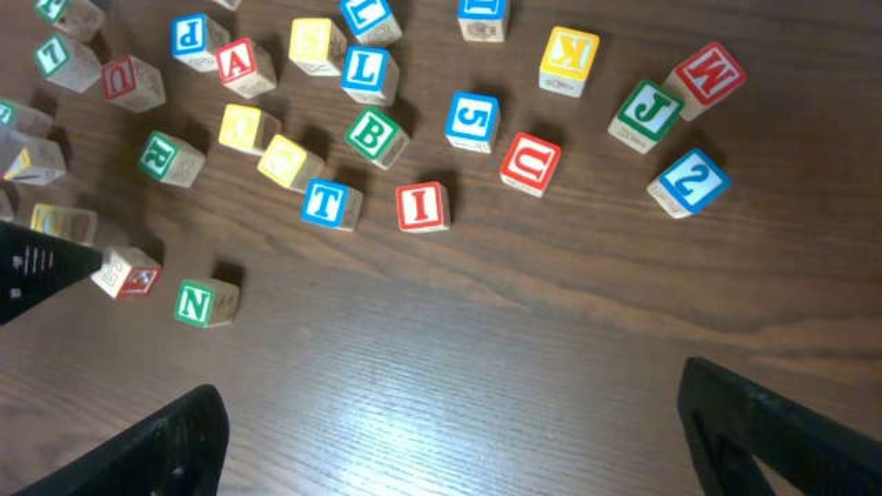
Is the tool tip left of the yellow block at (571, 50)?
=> Yes.
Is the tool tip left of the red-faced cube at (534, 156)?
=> Yes.
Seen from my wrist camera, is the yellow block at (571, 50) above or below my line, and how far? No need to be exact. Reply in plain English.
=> Just 0.07 m up.
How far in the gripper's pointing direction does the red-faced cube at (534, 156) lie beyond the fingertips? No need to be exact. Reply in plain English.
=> 0.21 m forward.
